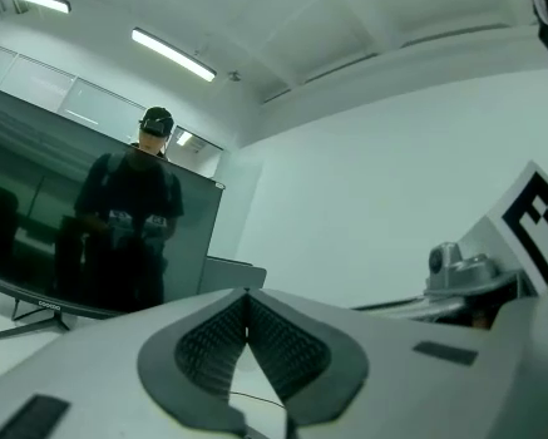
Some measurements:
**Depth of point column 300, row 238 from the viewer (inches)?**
Around 67.7 inches

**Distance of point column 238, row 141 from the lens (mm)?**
Around 3039 millimetres

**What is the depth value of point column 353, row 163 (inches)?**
Around 59.6 inches

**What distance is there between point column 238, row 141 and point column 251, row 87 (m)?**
Around 1.083 metres

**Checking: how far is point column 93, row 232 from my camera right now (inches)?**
Around 10.4 inches

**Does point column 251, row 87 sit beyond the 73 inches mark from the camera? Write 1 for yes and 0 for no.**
1

